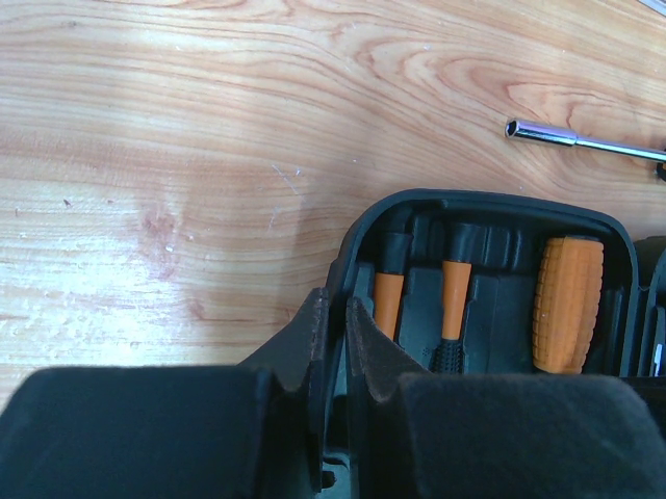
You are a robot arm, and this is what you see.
### what depth is the chrome rod at (584, 138) at
No need to be exact. Use a full sentence.
The range from the camera to the chrome rod at (584, 138) is 20cm.

### what depth is the surface at (18, 59) at
No need to be exact. Use a full sentence.
The range from the camera to the surface at (18, 59) is 14cm.

### what depth is the surface at (639, 122) at
No need to be exact. Use a full sentence.
The range from the camera to the surface at (639, 122) is 22cm.

### what depth is the surface at (604, 276) at
No need to be exact. Use a full sentence.
The range from the camera to the surface at (604, 276) is 19cm.

### what depth is the surface at (181, 59) at
No need to be exact. Use a full sentence.
The range from the camera to the surface at (181, 59) is 15cm.

### what depth is the surface at (306, 197) at
No need to be exact. Use a full sentence.
The range from the camera to the surface at (306, 197) is 17cm.

### How far back from the lens is the surface at (118, 185)? No need to be exact. Use a full sentence.
The surface at (118, 185) sits 15cm from the camera.

### Depth of the surface at (74, 19) from the viewer? No need to be exact. Use a full sentence.
Seen from the camera, the surface at (74, 19) lies at a depth of 14cm.

